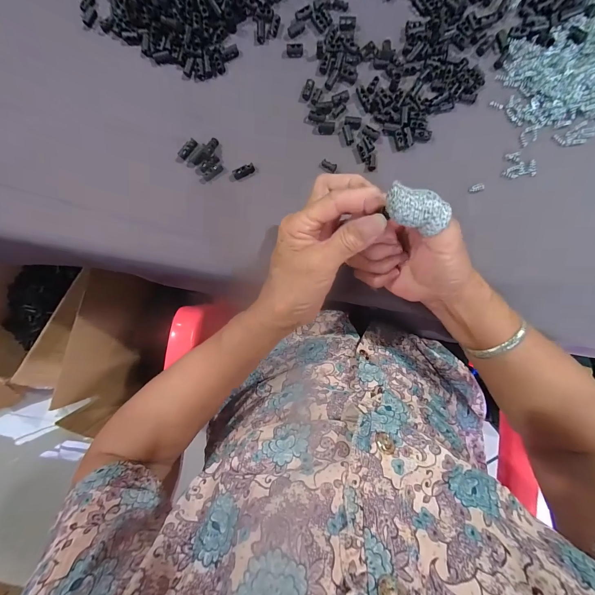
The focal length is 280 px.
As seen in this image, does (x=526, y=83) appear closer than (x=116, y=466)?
No

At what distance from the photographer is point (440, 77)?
0.989 feet

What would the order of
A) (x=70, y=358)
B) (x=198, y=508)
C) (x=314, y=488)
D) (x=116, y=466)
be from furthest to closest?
(x=70, y=358), (x=116, y=466), (x=198, y=508), (x=314, y=488)

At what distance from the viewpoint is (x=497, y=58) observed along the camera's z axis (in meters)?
0.300

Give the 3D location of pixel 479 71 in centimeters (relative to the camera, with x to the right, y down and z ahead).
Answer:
(19.3, -23.9, 29.9)

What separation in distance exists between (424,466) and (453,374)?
20.3cm

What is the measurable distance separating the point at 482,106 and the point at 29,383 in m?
0.964

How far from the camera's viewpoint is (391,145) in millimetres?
307

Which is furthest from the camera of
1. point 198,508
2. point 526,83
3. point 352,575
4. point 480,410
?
point 480,410

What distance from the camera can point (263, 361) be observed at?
343mm

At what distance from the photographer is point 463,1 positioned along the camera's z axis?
11.81 inches

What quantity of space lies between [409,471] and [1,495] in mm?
1620

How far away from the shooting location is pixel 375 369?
285mm

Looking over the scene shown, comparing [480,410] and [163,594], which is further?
[480,410]

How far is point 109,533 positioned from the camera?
7.39 inches

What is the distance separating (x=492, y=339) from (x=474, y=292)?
48mm

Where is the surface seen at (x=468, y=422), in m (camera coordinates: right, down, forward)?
(0.196, 0.144, 0.325)

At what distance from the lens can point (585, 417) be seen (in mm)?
241

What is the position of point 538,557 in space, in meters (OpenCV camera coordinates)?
(0.137, 0.148, 0.161)

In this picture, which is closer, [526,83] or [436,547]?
[436,547]

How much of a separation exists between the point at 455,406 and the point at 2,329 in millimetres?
1096

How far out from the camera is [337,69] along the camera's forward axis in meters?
0.307

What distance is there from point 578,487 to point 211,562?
29.3 cm
